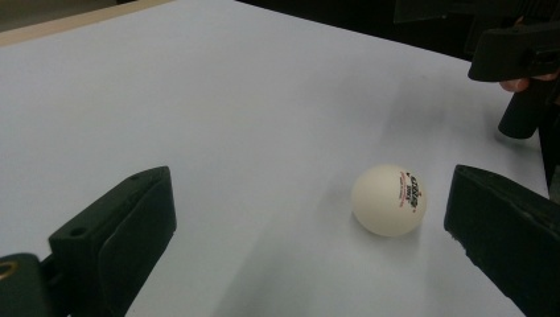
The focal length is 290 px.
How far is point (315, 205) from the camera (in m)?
0.183
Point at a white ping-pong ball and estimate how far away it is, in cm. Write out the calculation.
Location: (387, 190)
Endpoints: (351, 200), (425, 200)
Size in the image = 425 - 351 = 74 px
Actual size: about 3.8 cm
Depth = focal length * actual size / size in the image = 290 * 3.8 / 74 = 14.9 cm
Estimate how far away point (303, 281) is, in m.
0.147
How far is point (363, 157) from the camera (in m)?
0.221
